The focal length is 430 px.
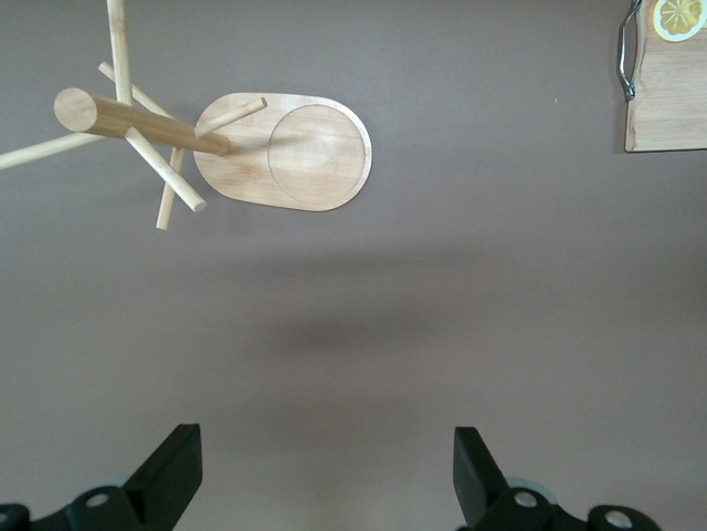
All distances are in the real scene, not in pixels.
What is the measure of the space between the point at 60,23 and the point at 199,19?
6.36 inches

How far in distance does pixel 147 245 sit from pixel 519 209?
1.579ft

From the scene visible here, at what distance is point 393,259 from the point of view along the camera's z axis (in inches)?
21.98

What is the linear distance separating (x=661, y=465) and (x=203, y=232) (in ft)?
2.417

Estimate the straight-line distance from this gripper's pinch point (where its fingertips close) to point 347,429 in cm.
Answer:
47.9

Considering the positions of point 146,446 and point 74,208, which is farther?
point 146,446

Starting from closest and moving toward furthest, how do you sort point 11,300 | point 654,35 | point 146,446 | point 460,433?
point 460,433 < point 654,35 < point 11,300 < point 146,446

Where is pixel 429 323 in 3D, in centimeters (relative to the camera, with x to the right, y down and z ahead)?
(9.8, 7.2, 57.9)

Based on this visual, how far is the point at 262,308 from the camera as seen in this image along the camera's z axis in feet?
1.876

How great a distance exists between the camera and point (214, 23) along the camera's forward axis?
49.5cm

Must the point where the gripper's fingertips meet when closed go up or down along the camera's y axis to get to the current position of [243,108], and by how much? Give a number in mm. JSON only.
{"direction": "up", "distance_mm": 207}

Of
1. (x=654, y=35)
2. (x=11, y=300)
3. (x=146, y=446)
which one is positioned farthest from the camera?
(x=146, y=446)

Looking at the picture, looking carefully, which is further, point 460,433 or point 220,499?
point 220,499

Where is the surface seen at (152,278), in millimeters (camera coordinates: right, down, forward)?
(-269, 10, 562)

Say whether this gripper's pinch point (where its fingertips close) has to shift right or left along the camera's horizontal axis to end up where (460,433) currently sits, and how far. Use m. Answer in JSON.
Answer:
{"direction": "right", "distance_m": 0.045}

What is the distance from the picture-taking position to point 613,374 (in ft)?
1.963

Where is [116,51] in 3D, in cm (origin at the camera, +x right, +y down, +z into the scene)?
(-15.5, -14.1, 27.4)

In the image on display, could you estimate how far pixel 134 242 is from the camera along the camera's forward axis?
1.808 feet

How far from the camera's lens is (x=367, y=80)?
510 mm

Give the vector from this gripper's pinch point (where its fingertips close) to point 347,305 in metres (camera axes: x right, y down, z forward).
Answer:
(-0.002, -0.015, 0.408)

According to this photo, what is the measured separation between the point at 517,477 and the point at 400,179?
471mm

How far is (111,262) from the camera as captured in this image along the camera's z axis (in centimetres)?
55.7

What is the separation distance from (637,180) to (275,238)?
1.533 feet

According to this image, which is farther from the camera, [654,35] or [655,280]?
[655,280]

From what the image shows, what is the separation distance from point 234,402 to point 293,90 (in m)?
0.422

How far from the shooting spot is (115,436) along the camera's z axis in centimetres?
61.2

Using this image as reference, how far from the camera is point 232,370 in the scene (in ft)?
1.940
